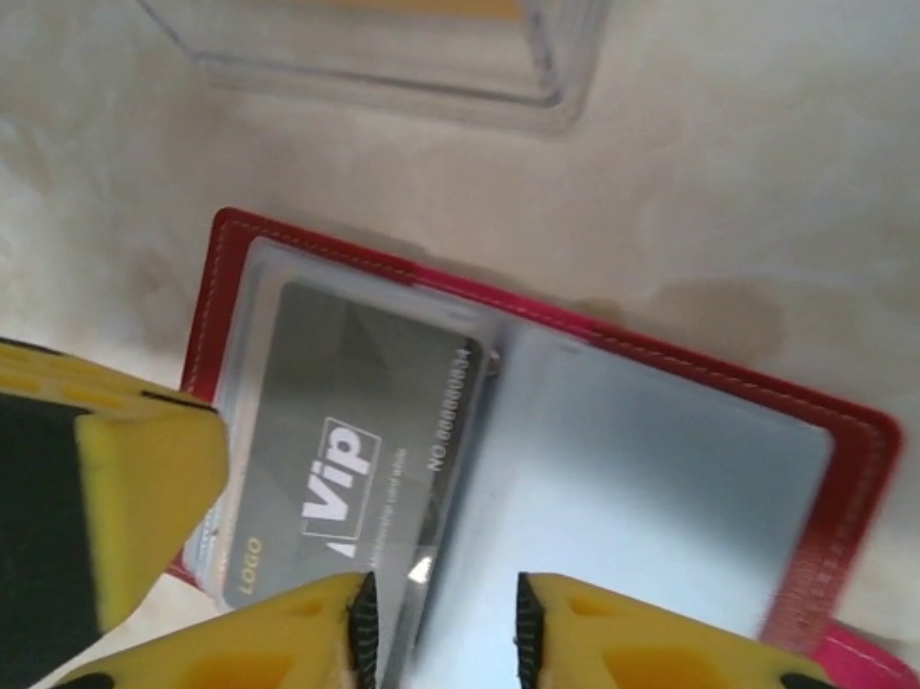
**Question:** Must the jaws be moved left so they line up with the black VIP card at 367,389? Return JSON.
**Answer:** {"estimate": true}

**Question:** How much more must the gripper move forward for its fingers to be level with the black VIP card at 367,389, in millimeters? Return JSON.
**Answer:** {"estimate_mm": 64}

